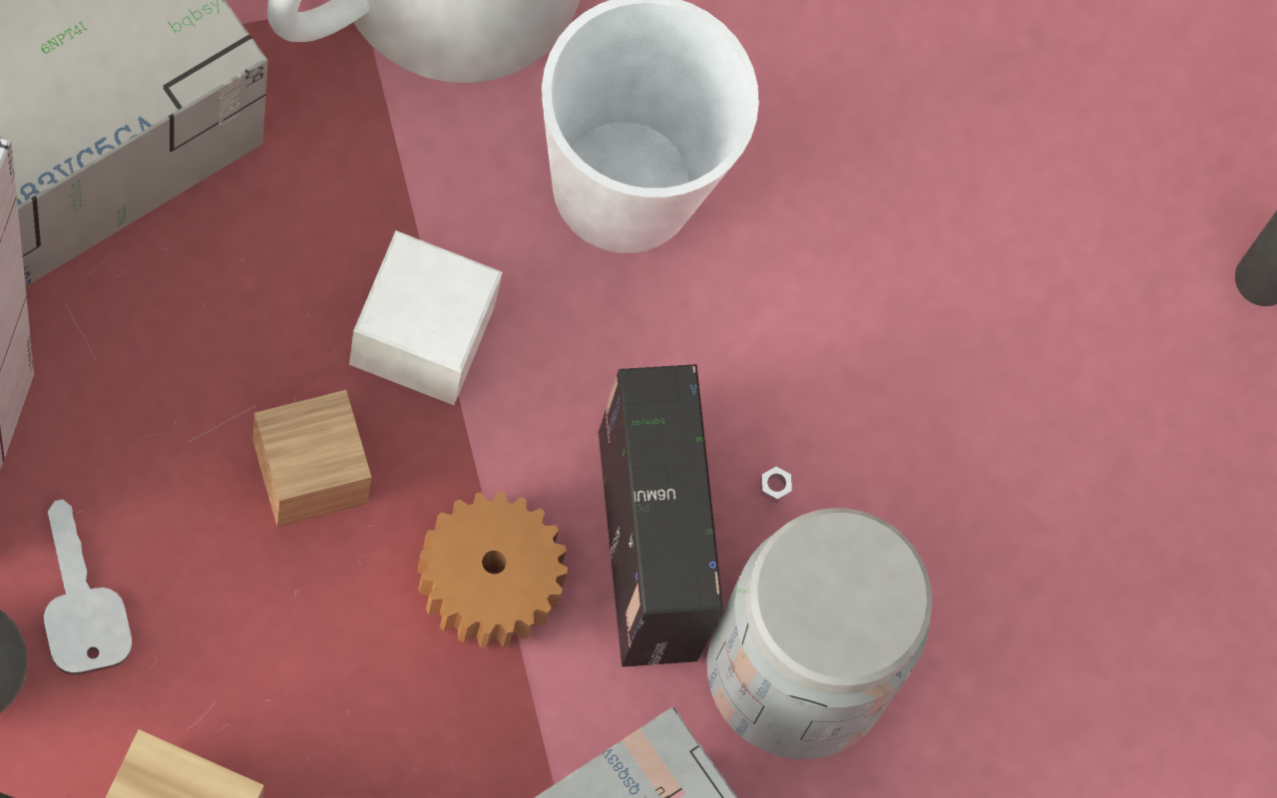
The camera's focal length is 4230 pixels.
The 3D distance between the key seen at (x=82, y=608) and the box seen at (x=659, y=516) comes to 0.19 m.
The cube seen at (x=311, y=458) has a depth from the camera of 1.35 m.
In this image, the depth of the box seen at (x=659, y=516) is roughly 1.31 m.
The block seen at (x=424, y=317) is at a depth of 1.36 m.
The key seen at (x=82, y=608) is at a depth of 1.35 m.
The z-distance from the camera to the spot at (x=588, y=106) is 1.40 m.
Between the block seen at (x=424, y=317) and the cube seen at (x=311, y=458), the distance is 0.06 m.
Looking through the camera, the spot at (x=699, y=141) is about 1.40 m away.
